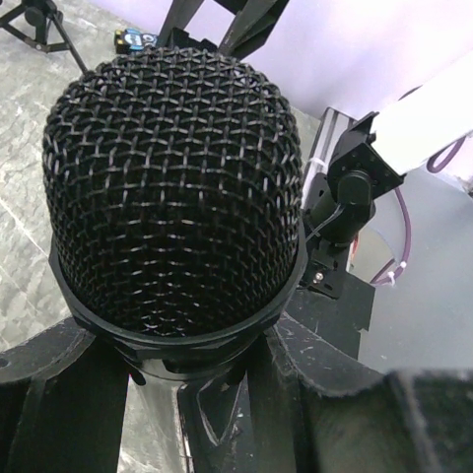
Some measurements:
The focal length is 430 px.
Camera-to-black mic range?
6 cm.
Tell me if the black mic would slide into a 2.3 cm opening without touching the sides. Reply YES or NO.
NO.
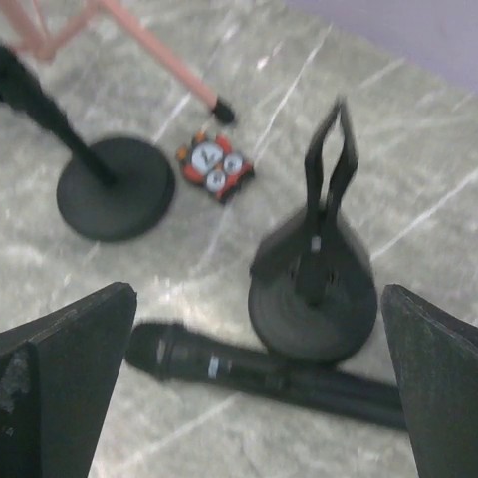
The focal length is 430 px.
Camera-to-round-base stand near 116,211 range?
40 cm.
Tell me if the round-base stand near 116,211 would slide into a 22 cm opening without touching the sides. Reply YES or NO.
YES.
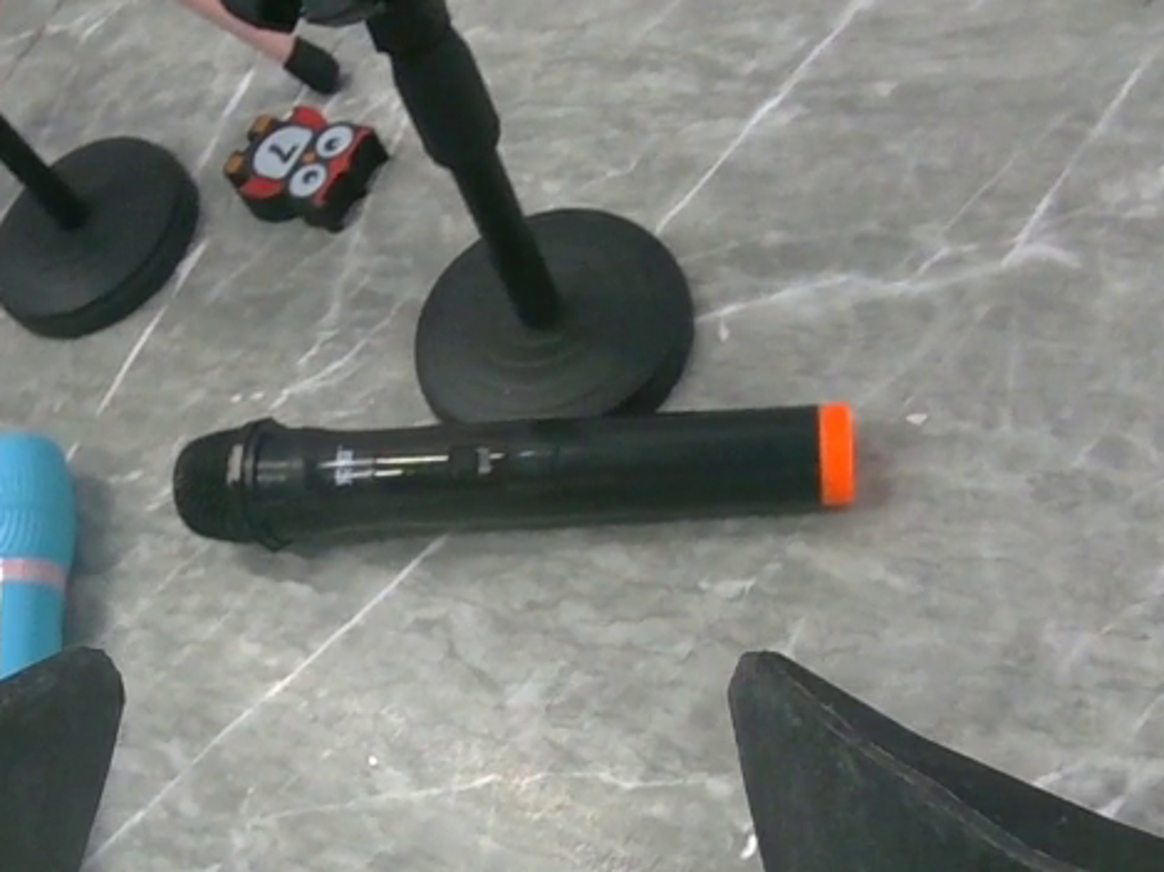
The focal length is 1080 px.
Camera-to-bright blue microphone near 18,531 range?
43 cm.
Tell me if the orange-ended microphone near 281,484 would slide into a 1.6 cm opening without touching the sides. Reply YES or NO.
NO.
